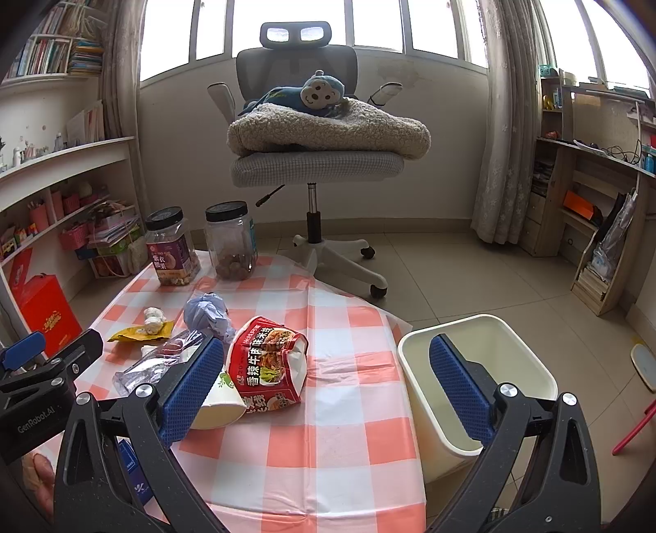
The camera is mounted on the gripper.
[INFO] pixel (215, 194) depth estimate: 126.8 centimetres.
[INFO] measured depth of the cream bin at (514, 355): 33.4 centimetres.
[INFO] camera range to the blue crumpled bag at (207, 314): 34.4 centimetres.
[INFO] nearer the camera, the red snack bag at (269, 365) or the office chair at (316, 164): The red snack bag.
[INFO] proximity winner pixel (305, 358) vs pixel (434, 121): Pixel (305, 358).
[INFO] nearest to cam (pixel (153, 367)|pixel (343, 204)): Pixel (153, 367).
